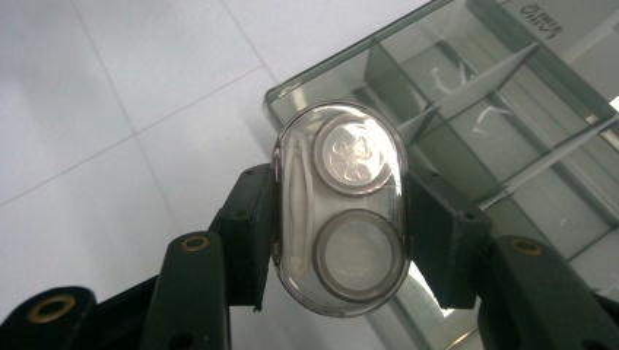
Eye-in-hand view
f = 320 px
The surface at (368, 226) and the surface at (473, 45) are 177 mm apart.
The distance between the lens and the surface at (517, 29) is 161 mm.
Of the surface at (397, 266) and the surface at (321, 38), the camera is farther from the surface at (321, 38).
Along the optical axis, the surface at (95, 92) is offset behind the surface at (368, 226) by 130 mm.
Given the surface at (473, 45) and the surface at (232, 251), the farther one from the lens is the surface at (473, 45).
